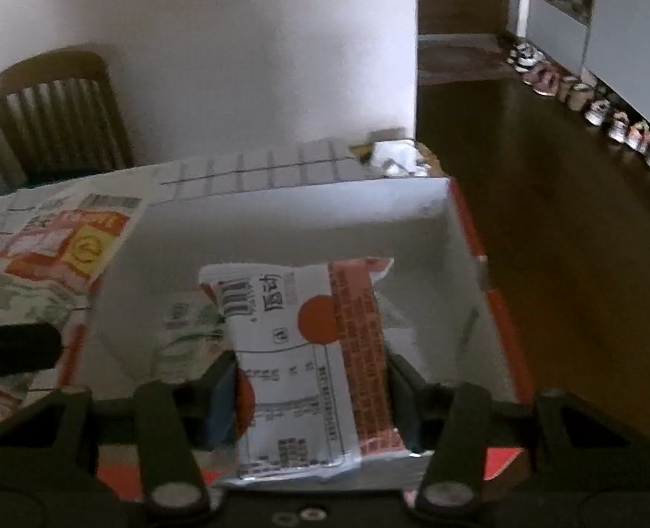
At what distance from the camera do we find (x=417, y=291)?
41.6 cm

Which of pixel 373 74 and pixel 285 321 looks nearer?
pixel 285 321

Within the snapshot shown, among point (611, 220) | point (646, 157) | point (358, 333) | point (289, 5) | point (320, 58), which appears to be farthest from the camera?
point (646, 157)

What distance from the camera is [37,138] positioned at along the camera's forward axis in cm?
113.4

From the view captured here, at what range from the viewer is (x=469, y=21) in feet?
8.502

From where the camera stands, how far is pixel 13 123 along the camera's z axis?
107.6 centimetres

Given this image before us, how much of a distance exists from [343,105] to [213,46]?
400mm

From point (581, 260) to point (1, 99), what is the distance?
1.873 metres

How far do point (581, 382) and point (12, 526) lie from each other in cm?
133.2

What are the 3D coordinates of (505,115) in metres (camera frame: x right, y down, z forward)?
(0.872, -0.709, 2.025)

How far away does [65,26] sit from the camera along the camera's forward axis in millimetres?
942

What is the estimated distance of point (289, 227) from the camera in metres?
0.386

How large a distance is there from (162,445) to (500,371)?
23.3 cm

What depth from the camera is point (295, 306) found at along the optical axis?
5.75 inches

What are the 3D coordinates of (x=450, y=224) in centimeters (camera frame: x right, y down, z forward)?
(10.1, -3.2, 36.1)

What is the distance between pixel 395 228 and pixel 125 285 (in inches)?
9.23

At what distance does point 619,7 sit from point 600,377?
5.440 ft

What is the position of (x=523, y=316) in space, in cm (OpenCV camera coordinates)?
(58.8, 15.8, 127.9)

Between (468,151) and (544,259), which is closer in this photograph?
(544,259)

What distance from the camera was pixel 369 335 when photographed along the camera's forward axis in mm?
139

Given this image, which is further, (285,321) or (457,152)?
(457,152)

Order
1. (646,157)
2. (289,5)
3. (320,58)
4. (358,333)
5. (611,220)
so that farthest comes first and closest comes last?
(646,157), (611,220), (320,58), (289,5), (358,333)

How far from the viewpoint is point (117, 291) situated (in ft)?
1.129
